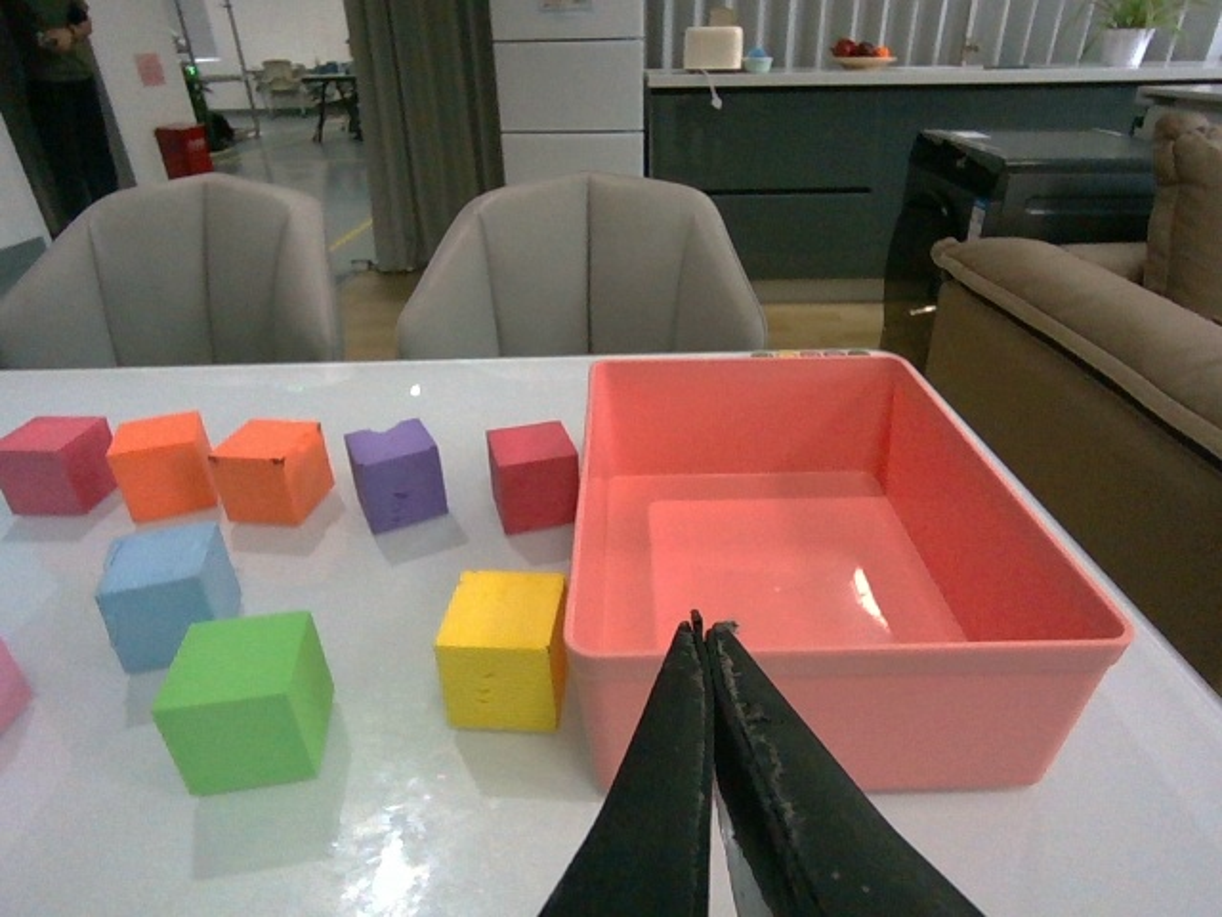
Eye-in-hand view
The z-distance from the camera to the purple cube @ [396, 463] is 55.3 cm.
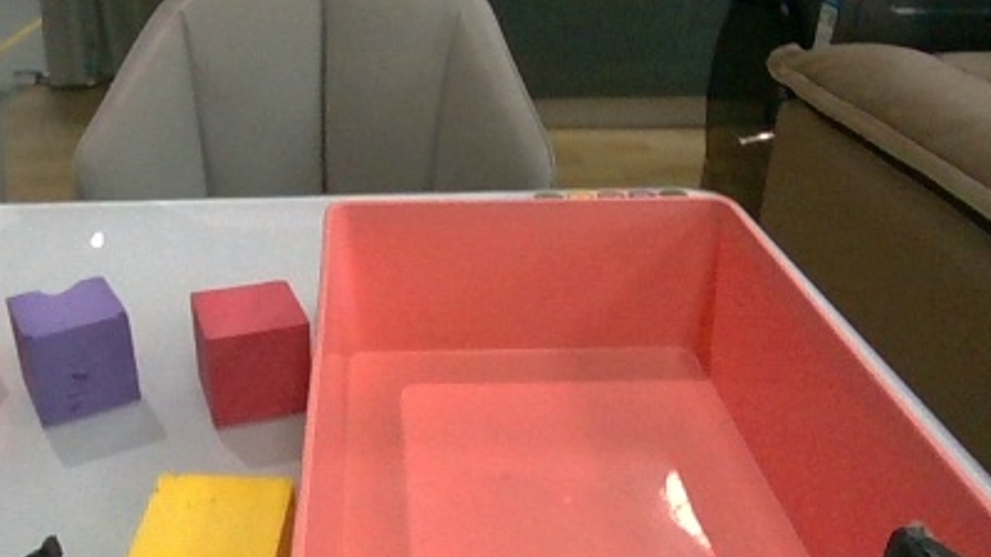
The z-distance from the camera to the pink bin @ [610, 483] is 52.1 cm.
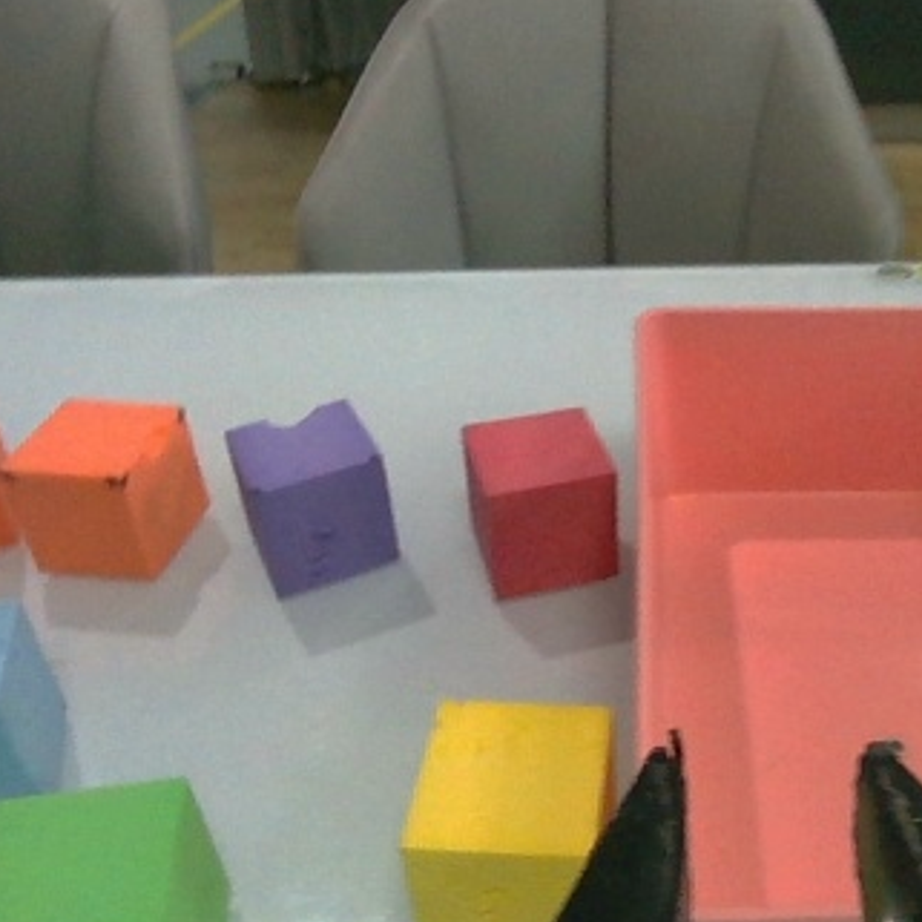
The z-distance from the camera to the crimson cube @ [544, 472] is 49.9 cm.
